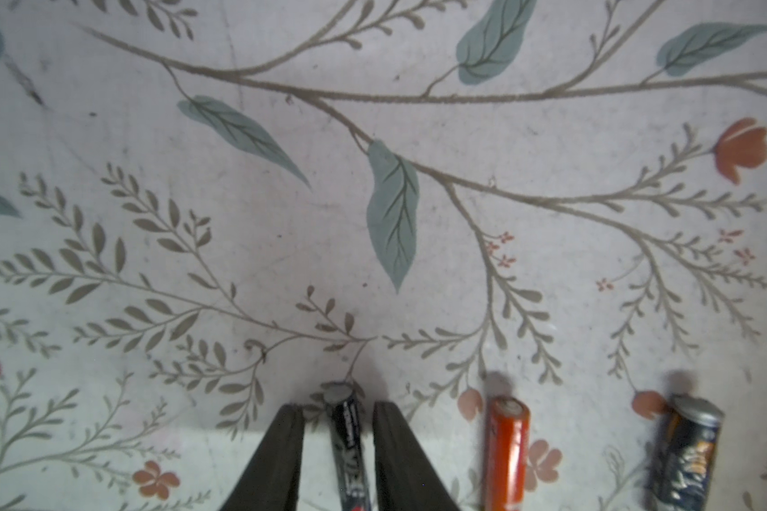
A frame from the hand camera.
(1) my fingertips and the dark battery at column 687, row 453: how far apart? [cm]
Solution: 10.5 centimetres.
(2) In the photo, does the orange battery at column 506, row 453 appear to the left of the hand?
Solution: No.
